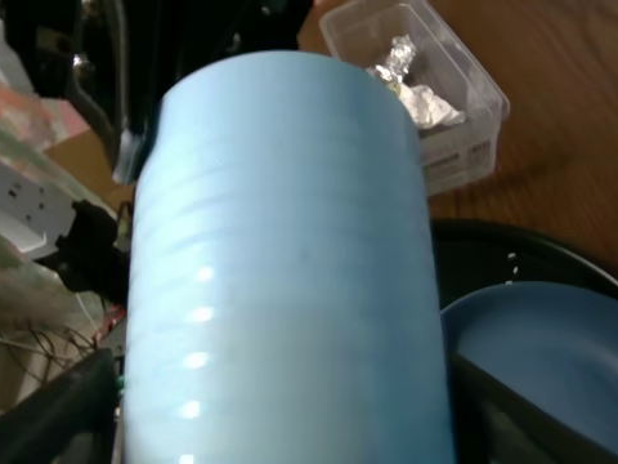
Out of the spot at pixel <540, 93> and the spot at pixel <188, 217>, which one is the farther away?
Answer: spot at pixel <540, 93>
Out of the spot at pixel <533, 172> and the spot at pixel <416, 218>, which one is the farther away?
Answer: spot at pixel <533, 172>
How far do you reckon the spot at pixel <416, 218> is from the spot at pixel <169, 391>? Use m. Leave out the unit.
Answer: 0.056
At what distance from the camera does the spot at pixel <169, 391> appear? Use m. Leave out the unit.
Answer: 0.065
